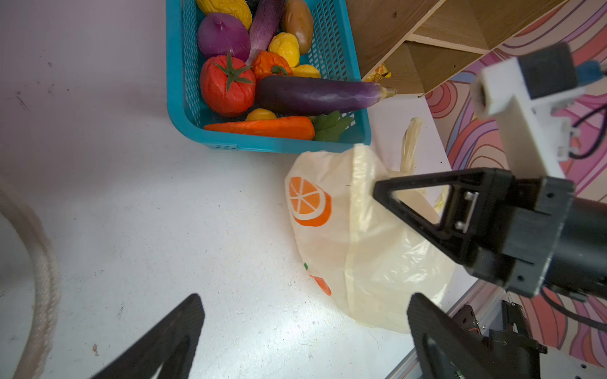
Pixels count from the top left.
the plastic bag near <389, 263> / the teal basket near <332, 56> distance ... 33.8 centimetres
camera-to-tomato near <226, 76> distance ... 28.1 centimetres
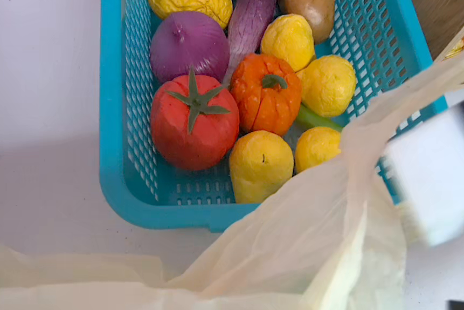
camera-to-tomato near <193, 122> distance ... 28.8 centimetres
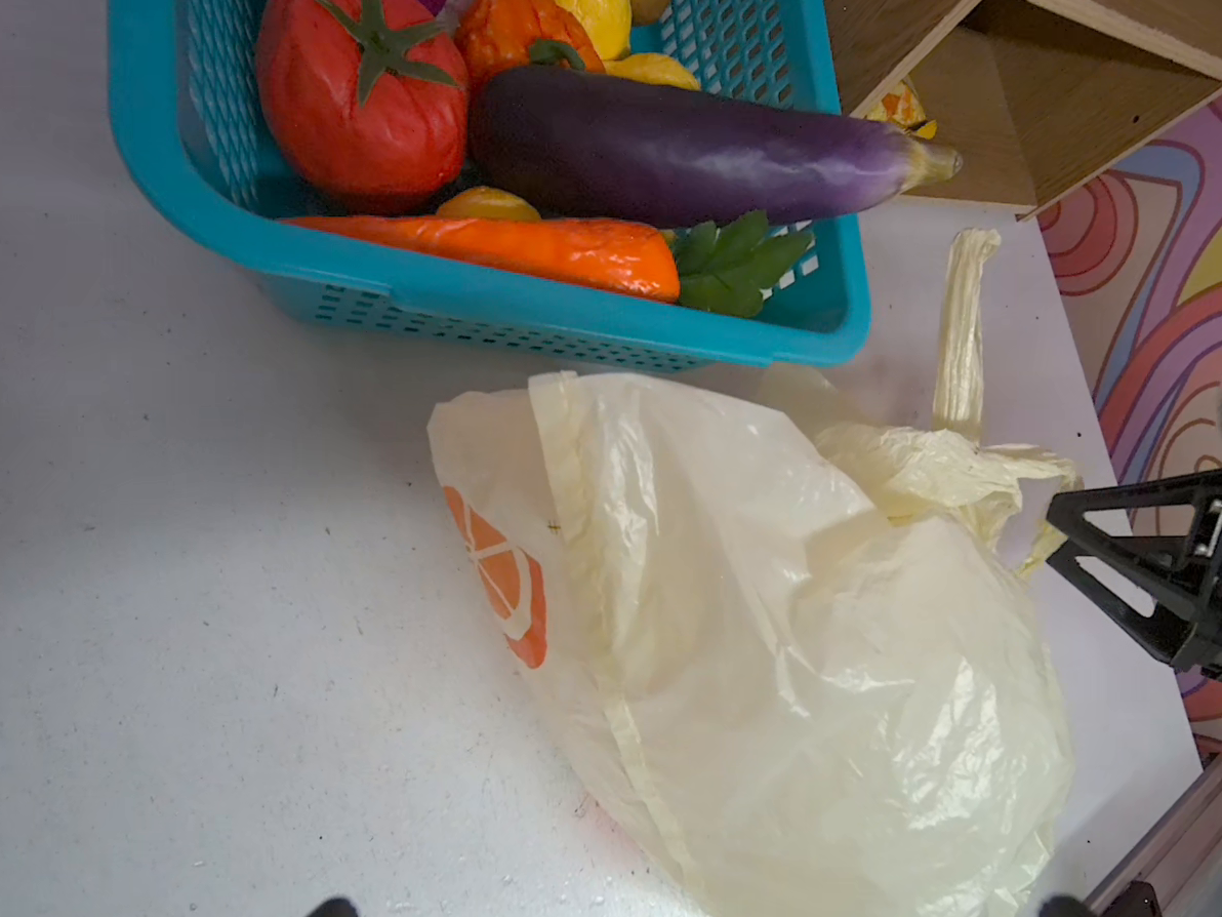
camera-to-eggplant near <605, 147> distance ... 26.8 centimetres
